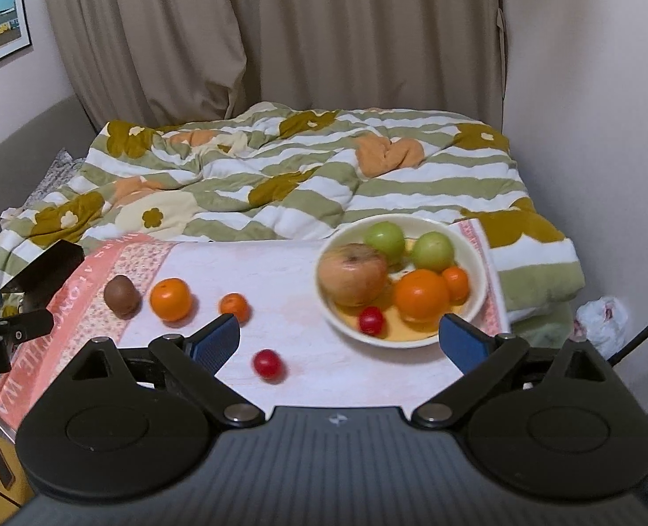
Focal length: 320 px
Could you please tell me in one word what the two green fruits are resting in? Bowl
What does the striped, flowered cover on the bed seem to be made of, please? Fabric
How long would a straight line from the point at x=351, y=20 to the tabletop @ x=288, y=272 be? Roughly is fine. 1195 mm
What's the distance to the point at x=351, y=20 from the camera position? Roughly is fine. 1071 mm
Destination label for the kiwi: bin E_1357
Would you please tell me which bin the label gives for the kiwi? Bin E_1357
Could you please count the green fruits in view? There are two green fruits.
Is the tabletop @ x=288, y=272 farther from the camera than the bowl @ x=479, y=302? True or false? True
